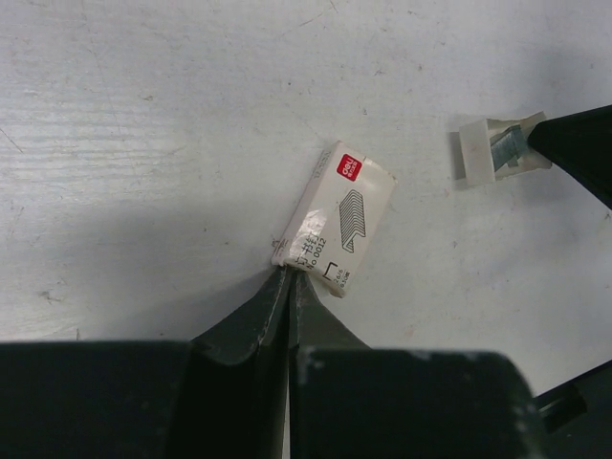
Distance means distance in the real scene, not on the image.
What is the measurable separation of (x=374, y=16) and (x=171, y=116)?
10.1 centimetres

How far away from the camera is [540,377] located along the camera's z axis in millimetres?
236

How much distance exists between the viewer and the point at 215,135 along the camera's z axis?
0.137 m

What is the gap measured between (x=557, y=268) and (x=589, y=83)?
12.1 cm

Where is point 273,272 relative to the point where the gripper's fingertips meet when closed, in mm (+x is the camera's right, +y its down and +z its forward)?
(-7, -2, 1)

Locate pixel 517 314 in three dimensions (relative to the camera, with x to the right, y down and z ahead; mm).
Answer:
(127, 48, 221)

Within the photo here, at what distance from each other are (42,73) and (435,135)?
0.161m

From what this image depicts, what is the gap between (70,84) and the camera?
11.6 centimetres

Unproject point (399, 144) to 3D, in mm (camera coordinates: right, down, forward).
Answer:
(44, -41, 175)

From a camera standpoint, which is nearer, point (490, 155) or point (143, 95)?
point (143, 95)

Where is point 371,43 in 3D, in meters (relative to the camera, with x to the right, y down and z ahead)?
(0.030, -0.084, 0.165)

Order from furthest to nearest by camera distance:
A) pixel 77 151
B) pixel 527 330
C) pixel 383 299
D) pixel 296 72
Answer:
pixel 527 330
pixel 383 299
pixel 296 72
pixel 77 151

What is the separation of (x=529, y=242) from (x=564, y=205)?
0.041m

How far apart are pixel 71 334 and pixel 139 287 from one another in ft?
0.082

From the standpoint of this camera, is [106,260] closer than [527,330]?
Yes

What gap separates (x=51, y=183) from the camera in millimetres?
116

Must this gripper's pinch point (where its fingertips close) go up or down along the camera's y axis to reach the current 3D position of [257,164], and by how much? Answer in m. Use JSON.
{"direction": "up", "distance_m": 0.044}

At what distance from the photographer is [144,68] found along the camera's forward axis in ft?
0.412

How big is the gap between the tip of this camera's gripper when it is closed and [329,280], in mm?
16

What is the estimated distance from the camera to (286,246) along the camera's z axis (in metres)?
0.142

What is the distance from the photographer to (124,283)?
12.7cm

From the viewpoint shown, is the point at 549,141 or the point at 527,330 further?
the point at 527,330

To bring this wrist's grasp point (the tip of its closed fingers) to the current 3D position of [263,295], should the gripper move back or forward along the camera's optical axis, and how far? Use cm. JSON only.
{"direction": "back", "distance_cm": 3.9}

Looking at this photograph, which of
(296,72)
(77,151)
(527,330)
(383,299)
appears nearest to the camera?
(77,151)

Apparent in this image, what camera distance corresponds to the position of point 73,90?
4.60 inches

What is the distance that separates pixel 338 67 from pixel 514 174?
0.364ft

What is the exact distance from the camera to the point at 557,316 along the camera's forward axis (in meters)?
0.240
